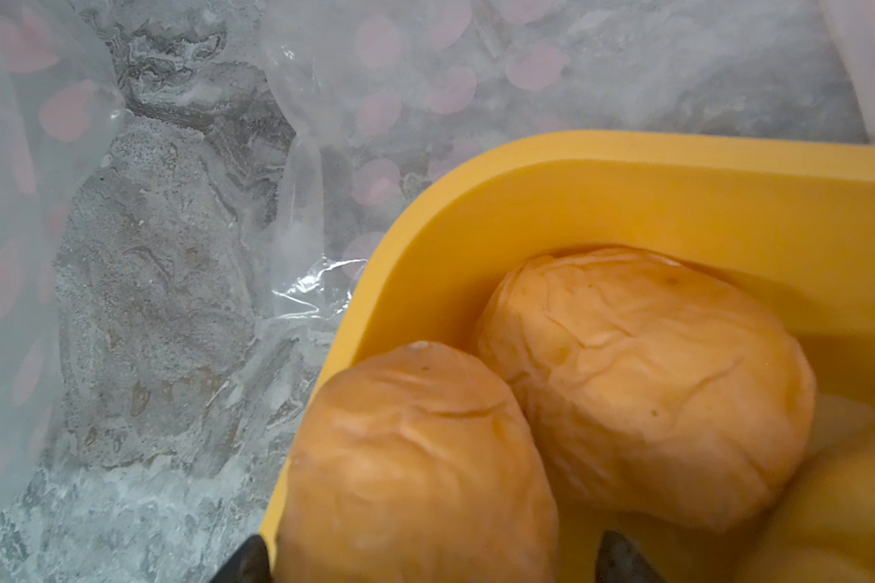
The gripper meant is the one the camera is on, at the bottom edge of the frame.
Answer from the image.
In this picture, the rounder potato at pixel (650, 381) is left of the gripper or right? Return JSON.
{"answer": "right"}

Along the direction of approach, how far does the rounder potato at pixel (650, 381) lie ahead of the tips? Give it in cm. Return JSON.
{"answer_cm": 2.5}

